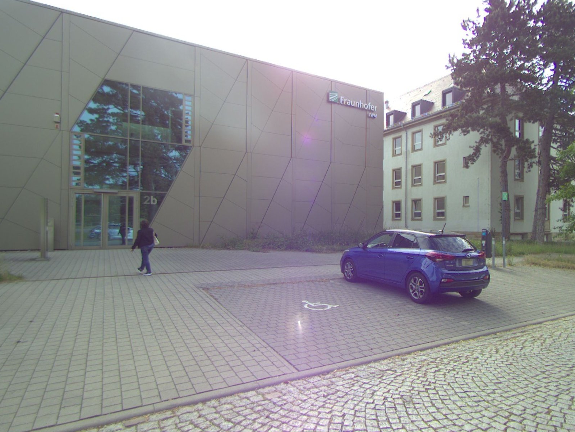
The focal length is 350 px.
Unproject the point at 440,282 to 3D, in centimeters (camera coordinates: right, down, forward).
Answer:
(307, 127, 686)

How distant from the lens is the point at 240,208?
19231 mm

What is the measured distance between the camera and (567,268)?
1229cm

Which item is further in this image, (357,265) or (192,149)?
(192,149)

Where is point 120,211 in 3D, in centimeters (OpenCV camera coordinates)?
(-765, -18, 1683)

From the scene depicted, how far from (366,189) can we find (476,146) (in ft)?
39.8

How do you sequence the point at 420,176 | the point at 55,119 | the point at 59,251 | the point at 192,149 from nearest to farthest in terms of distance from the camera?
the point at 59,251 < the point at 55,119 < the point at 192,149 < the point at 420,176

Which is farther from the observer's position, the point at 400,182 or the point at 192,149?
the point at 400,182

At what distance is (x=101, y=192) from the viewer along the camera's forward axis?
16413mm

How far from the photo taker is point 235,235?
1779 centimetres

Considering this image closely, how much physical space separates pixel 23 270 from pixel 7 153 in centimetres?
736

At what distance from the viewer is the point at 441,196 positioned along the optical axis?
33340 millimetres

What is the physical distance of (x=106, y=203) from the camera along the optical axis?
16.6m

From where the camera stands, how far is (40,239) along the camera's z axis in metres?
12.5

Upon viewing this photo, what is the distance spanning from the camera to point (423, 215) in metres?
35.2

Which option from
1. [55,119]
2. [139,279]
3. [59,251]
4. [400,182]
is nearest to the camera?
[139,279]

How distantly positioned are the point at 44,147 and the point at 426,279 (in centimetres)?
1595

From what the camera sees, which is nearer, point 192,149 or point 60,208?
point 60,208

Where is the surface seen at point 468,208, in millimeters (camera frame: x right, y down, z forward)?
(16186, -659, 30511)

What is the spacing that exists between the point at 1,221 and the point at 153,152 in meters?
22.7

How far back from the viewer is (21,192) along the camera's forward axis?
15.2 metres

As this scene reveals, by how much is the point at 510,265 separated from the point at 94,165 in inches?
1524

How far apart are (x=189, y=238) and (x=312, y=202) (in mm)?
7363
